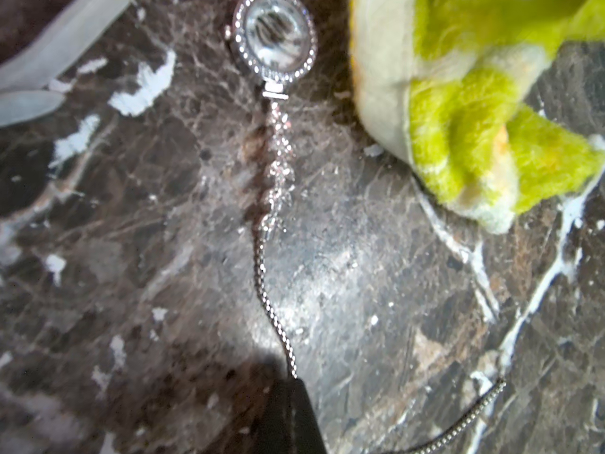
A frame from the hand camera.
### Lateral offset direction of the yellow-green cloth at <476, 103> relative to the TCP: left or right?
Right.

### Which vertical way does the arm shift, in its camera's picture, to aim straight at the yellow-green cloth at <476, 103>?
Up.

### How deep is the yellow-green cloth at <476, 103> relative to the fingertips, in the gripper's pointing direction? Use centimeters.
3.2 cm.

### Say how far the tool tip is from the watch at <273, 146>. Use centimeters.
7.0 cm.

